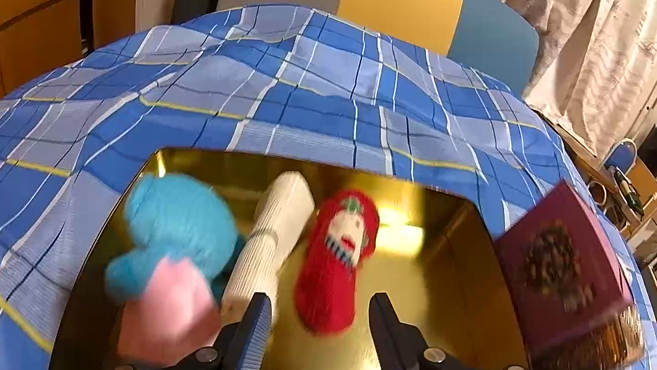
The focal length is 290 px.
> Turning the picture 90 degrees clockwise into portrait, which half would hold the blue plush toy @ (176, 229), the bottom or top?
top
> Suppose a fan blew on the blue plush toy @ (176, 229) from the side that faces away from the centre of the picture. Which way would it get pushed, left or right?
right
